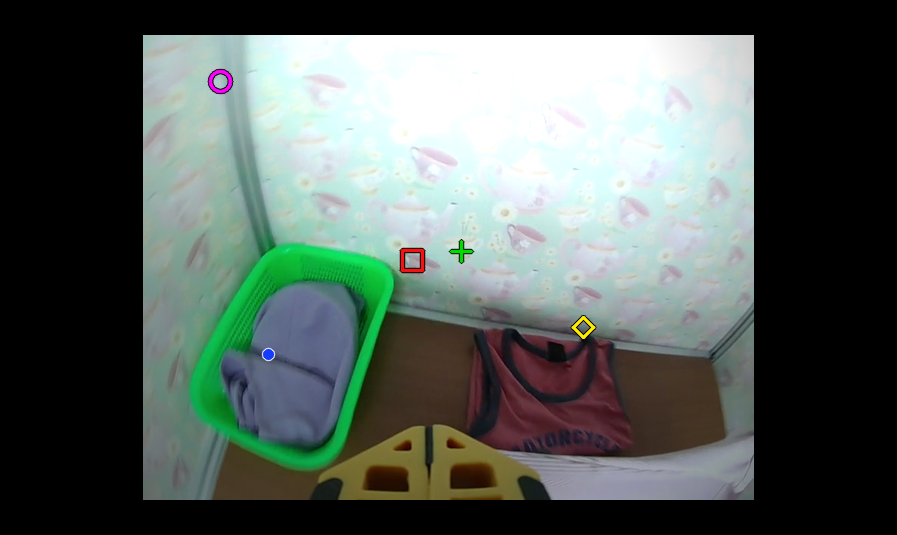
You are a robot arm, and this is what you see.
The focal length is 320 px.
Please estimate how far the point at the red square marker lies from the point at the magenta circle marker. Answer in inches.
The distance from the point at the red square marker to the point at the magenta circle marker is 17.6 inches.
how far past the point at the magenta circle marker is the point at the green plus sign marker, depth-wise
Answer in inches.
Along the optical axis, the point at the green plus sign marker is offset behind the point at the magenta circle marker by 8.7 inches.
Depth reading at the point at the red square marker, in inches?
The photo places the point at the red square marker at a depth of 22.1 inches.
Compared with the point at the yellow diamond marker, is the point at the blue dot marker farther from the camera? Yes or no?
No.
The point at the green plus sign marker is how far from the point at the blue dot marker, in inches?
Straight-line distance, the point at the blue dot marker to the point at the green plus sign marker: 14.3 inches.
